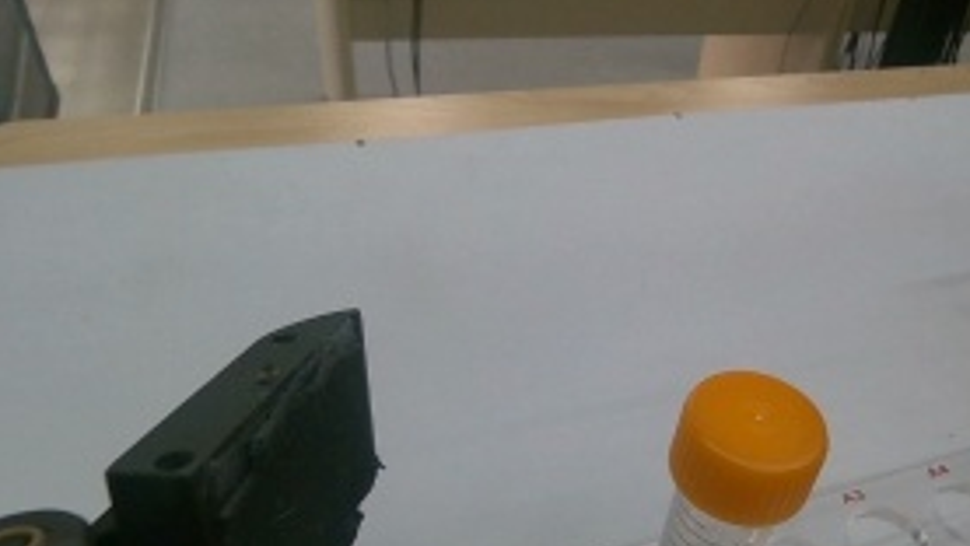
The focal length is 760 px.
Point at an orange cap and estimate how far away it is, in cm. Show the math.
Location: (751, 442)
Edges: (713, 516), (780, 381)
Size in the image = sqrt((780 - 713)^2 + (516 - 381)^2) = 151 px
Physical size ≈ 2.2 cm
Distance = focal length * physical size / size in the image = 760 * 2.2 / 151 = 11.1 cm
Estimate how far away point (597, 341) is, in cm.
30.3
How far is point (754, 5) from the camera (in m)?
1.694
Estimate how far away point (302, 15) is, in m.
2.570
